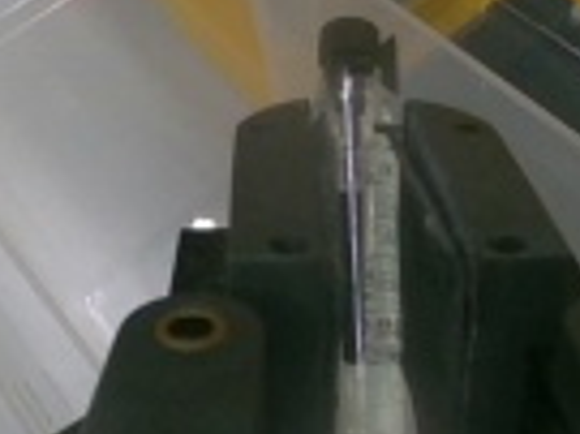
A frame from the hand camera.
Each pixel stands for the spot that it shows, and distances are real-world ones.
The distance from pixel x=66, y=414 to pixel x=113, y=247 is 4.5 centimetres.
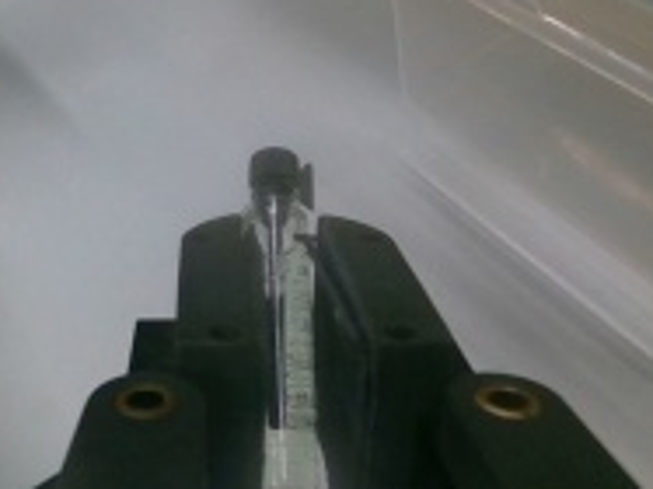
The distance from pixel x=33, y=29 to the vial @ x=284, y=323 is 31.4 centimetres.
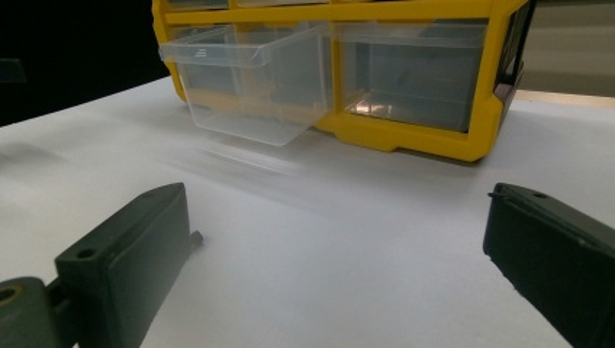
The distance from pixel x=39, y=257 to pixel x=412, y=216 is 25.0 centimetres.
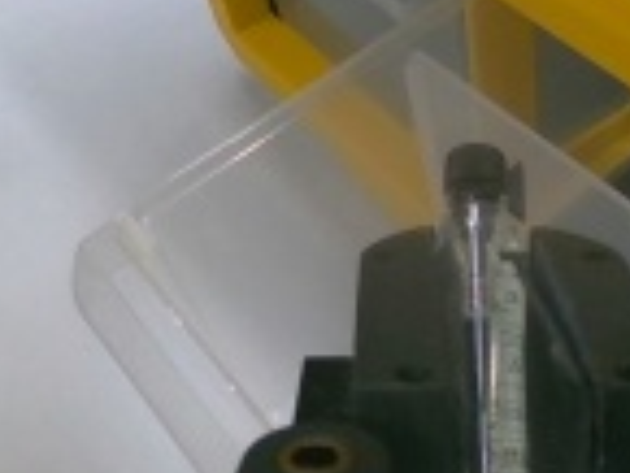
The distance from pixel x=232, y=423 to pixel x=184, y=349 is 1.8 centimetres.
